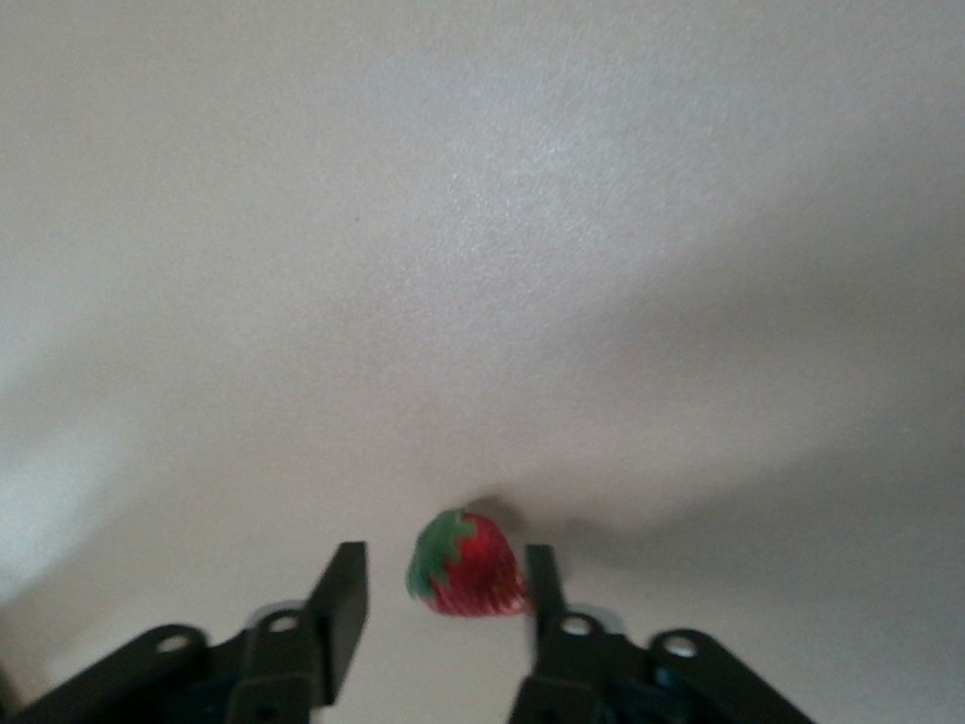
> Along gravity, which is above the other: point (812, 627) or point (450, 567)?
It's point (450, 567).
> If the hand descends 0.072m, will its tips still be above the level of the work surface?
no
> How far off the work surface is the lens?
It's 0.164m up.
